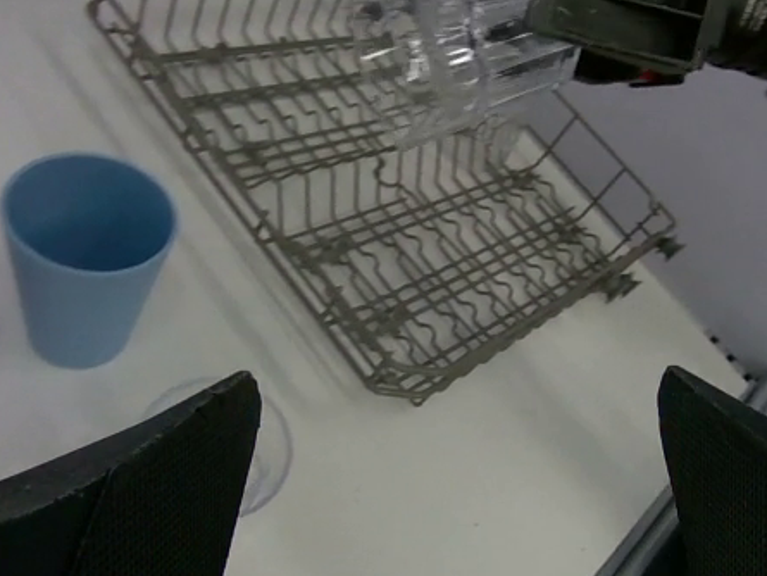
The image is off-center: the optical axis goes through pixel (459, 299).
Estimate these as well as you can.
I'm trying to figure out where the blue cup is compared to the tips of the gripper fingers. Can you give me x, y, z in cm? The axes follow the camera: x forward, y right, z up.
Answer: 26.6, -22.8, 6.8
